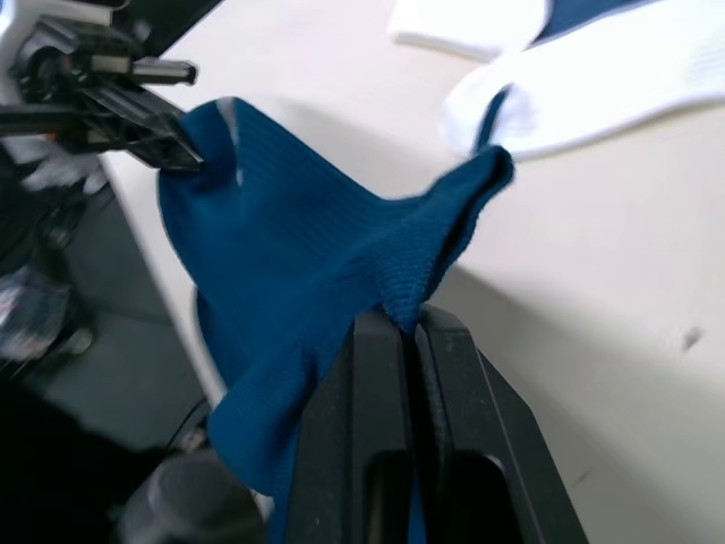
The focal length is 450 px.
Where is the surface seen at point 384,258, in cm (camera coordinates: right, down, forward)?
(0.4, -0.2, 8.9)

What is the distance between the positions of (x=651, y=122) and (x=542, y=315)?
0.110 m

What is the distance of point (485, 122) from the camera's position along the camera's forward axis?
0.235 meters

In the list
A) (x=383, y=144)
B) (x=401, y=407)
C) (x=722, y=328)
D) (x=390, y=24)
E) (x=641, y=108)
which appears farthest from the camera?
(x=390, y=24)

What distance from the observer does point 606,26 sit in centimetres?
23.3

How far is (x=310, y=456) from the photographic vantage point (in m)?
0.058

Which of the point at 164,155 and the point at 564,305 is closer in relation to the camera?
the point at 564,305

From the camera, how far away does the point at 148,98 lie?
0.227 meters

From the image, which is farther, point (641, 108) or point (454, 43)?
point (454, 43)

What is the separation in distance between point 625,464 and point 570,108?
16.6 cm

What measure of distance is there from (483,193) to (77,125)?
0.220 metres

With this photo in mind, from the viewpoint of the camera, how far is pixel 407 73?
0.308 m

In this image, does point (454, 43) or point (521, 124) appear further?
point (454, 43)

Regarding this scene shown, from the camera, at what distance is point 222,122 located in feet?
0.674

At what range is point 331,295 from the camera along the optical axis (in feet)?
0.385

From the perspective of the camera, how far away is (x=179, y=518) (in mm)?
317

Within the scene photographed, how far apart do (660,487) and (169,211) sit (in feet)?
0.768

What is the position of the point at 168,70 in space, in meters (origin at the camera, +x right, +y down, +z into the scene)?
(-0.107, -0.109, 0.242)

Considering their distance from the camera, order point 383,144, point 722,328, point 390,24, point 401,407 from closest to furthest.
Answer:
point 401,407 < point 722,328 < point 383,144 < point 390,24

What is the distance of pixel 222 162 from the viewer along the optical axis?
0.687 feet

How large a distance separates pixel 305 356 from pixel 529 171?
0.154 metres

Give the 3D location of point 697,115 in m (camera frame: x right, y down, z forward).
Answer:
(0.149, -0.069, 0.195)

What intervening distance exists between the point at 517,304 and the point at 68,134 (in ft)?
0.765
